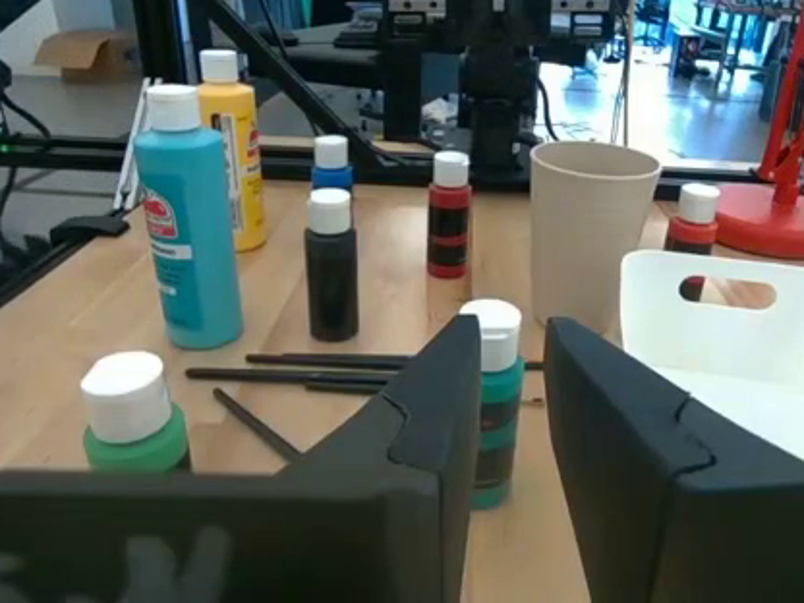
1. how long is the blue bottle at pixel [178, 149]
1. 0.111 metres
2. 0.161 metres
2
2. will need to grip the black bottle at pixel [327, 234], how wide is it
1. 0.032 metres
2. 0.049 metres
1
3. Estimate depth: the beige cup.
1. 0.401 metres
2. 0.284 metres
1
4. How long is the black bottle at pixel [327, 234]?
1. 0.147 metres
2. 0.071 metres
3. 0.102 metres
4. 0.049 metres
3
